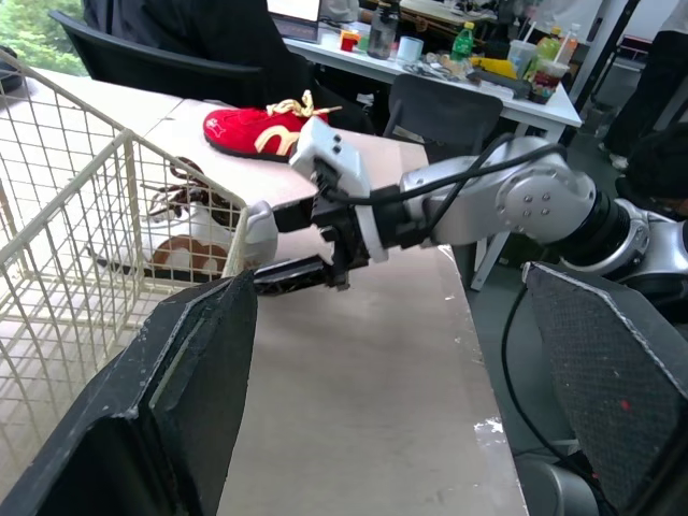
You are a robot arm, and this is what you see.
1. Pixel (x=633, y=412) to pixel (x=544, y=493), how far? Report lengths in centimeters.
38.0 centimeters.
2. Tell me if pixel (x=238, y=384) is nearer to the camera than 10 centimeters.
Yes.
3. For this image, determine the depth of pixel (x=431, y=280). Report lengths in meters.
0.407 meters.
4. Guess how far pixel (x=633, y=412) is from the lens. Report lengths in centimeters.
6.4 centimeters.
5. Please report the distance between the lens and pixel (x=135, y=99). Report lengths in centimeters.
60.9 centimeters.
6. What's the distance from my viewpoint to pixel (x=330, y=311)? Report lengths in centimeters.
34.6 centimeters.
